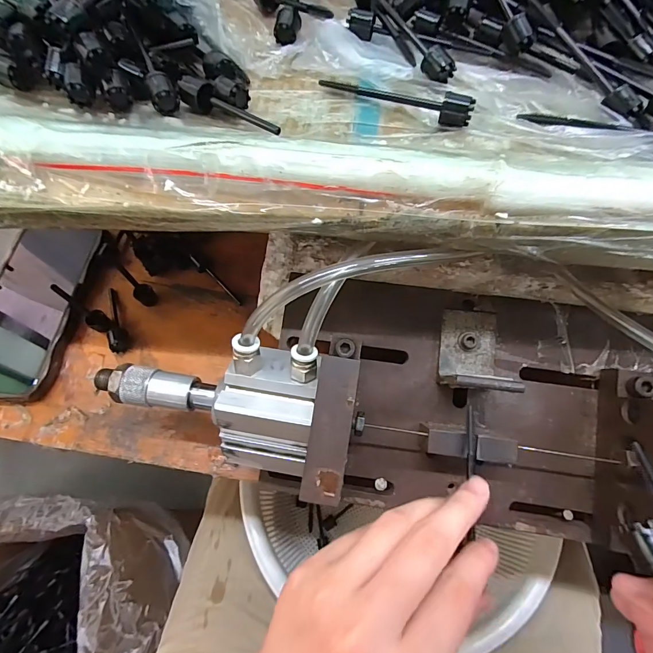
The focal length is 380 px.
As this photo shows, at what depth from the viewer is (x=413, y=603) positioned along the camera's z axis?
0.144 meters

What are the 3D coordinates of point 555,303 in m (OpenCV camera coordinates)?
(0.152, -0.015, 0.251)

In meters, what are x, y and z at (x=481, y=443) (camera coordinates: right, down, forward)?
(0.088, 0.067, 0.215)

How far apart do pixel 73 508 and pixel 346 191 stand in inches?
21.84

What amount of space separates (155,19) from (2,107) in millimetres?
98

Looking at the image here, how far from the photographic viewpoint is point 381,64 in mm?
207

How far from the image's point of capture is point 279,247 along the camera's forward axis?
0.285 metres

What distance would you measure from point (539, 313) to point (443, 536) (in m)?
0.163

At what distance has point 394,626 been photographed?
137mm

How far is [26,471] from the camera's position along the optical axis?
0.924 metres

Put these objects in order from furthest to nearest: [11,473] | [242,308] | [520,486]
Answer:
[11,473]
[242,308]
[520,486]

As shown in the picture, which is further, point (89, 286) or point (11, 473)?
point (11, 473)

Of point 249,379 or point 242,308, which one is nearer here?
point 249,379

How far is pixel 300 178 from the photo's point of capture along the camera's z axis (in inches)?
6.99

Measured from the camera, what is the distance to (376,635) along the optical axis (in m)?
0.133

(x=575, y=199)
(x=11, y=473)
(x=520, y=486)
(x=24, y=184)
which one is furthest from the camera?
(x=11, y=473)

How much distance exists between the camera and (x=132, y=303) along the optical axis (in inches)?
12.90

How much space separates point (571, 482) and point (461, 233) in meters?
0.179

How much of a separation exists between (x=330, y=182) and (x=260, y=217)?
0.038 meters

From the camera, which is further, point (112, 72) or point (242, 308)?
point (242, 308)

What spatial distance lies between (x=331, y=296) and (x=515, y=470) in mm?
166

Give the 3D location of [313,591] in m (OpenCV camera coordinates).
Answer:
(-0.005, 0.108, 0.154)

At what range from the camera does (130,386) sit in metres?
0.223
